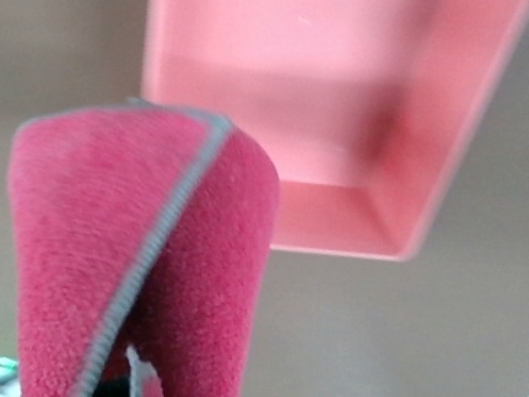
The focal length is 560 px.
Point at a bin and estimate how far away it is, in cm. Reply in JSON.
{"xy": [352, 49], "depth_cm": 47.6}
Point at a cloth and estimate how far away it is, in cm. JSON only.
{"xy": [147, 278], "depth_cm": 18.2}
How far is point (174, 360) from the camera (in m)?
0.172
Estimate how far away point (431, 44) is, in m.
0.468
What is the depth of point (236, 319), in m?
0.183
